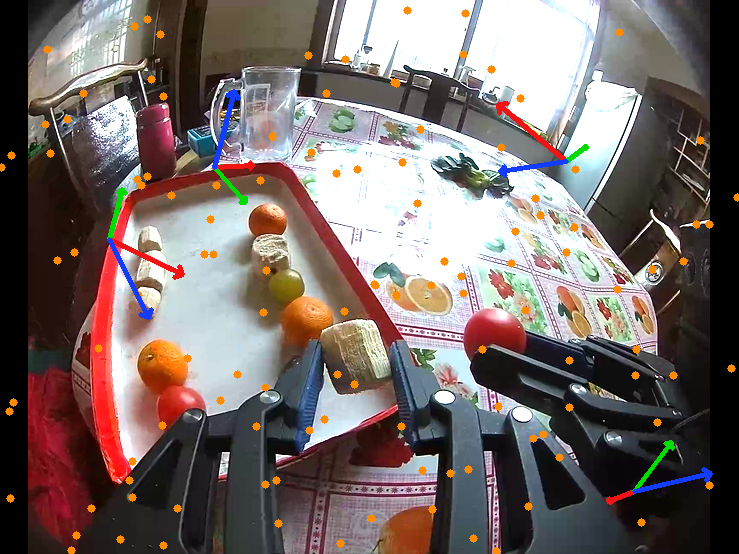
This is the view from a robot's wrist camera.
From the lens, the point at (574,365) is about 0.094 m away.
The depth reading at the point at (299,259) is 0.233 m.
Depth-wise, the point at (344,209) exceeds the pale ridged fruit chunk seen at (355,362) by 0.198 m.
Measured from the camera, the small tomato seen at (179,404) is 0.107 m away.
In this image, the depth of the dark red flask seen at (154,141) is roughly 0.294 m.
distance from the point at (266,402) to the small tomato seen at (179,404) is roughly 0.079 m
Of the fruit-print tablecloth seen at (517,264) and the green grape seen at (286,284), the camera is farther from the fruit-print tablecloth.
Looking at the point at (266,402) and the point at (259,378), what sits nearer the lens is the point at (266,402).
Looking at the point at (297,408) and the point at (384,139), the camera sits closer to the point at (297,408).
